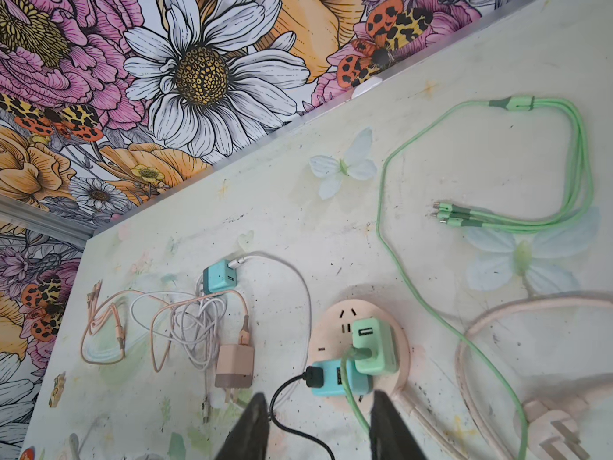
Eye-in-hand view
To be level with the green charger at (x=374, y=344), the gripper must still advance 11.6 cm.
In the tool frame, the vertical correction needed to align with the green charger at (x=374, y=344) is 9.2 cm down.
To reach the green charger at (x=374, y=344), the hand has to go right.
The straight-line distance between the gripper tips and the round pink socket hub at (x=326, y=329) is 22.5 cm.
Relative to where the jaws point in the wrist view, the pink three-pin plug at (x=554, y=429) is 12.9 cm down.
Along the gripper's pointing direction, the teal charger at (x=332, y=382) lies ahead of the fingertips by 10.8 cm.
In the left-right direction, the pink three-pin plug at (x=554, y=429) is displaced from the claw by 17.8 cm right.
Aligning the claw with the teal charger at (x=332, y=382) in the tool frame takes 1.4 cm right and 12.3 cm down.
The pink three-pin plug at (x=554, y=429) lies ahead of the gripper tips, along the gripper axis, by 7.2 cm.
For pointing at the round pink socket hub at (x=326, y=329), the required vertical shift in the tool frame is down.
